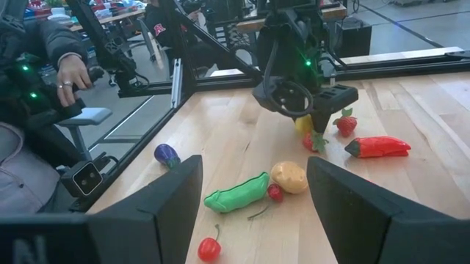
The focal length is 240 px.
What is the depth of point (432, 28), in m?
3.387
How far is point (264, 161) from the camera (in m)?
0.406
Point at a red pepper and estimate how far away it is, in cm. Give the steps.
Pixel: (372, 147)
Edges: (377, 136), (378, 156)
Size in pixels = sqrt((378 - 377)^2 + (156 - 136)^2) = 20 px
Physical size ≈ 3.0 cm
Depth = focal length * physical size / size in pixels = 240 * 3.0 / 20 = 36.0 cm
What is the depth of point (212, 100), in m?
0.676
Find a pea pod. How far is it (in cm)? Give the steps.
Pixel: (228, 200)
Edges: (208, 207), (267, 184)
Size in pixels = sqrt((267 - 208)^2 + (207 - 184)^2) = 63 px
Physical size ≈ 8.6 cm
Depth = focal length * physical size / size in pixels = 240 * 8.6 / 63 = 32.8 cm
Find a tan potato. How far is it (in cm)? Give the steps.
Pixel: (288, 173)
Edges: (276, 164), (305, 189)
Size in pixels = sqrt((305 - 276)^2 + (189 - 164)^2) = 38 px
Physical size ≈ 5.2 cm
Depth = focal length * physical size / size in pixels = 240 * 5.2 / 38 = 32.8 cm
